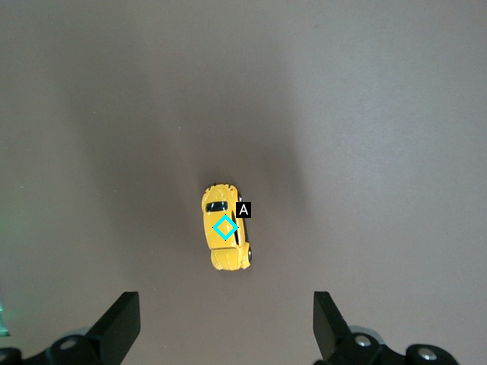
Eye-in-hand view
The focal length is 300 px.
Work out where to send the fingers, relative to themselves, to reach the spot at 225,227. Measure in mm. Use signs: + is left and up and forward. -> [12, 1, 164]
